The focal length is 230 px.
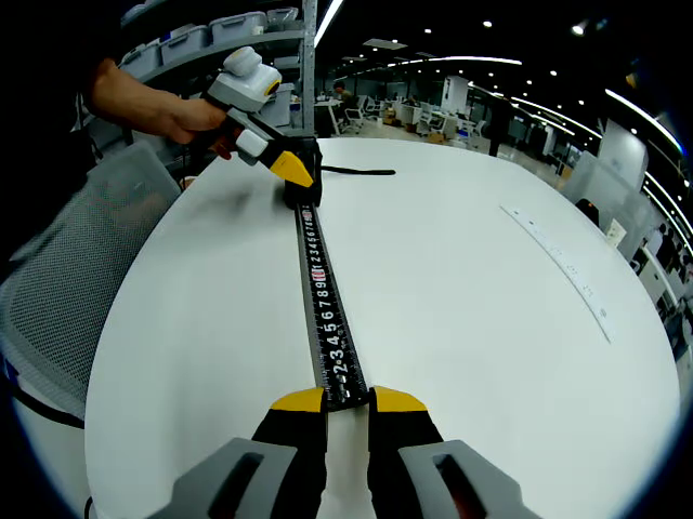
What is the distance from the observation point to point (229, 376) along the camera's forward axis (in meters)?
0.129

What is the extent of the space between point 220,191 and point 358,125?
4752 millimetres

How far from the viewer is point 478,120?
395.4cm

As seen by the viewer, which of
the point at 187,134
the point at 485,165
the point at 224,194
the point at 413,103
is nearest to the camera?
the point at 187,134

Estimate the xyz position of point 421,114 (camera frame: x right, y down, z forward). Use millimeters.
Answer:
(1523, -3405, 3786)

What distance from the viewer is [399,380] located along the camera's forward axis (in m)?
0.136

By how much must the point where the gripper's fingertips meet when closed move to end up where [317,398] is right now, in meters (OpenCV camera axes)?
(-0.018, -0.008, -0.037)

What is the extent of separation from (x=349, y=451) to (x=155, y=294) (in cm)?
22.2

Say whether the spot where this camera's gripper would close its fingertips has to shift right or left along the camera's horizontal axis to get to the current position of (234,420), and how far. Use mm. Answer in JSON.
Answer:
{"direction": "left", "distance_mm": 76}

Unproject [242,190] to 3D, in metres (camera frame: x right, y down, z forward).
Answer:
(-0.175, -0.137, 0.326)

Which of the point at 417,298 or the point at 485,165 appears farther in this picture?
the point at 485,165

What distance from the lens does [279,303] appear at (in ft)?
0.574

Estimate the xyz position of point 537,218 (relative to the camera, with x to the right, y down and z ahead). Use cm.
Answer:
(36.2, -10.9, 32.1)

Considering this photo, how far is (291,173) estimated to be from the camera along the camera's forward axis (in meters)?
0.232

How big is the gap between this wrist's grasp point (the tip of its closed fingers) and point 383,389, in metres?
0.030

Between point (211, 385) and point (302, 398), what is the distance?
0.277 ft

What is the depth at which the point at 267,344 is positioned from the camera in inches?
5.88

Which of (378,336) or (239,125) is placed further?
(239,125)

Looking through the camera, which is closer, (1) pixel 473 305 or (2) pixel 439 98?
(1) pixel 473 305

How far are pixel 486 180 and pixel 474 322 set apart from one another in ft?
1.359

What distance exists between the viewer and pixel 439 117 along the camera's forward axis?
3602mm

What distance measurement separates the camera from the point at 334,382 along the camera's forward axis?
0.116 metres

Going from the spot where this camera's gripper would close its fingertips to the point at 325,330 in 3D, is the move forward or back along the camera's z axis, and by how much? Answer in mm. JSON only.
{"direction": "forward", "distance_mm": 21}

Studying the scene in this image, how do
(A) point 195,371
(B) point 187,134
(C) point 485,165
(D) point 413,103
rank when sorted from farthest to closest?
(D) point 413,103 → (C) point 485,165 → (B) point 187,134 → (A) point 195,371

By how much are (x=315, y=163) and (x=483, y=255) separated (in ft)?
0.733

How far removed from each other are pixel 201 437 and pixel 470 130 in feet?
18.227

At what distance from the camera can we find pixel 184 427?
0.317 feet
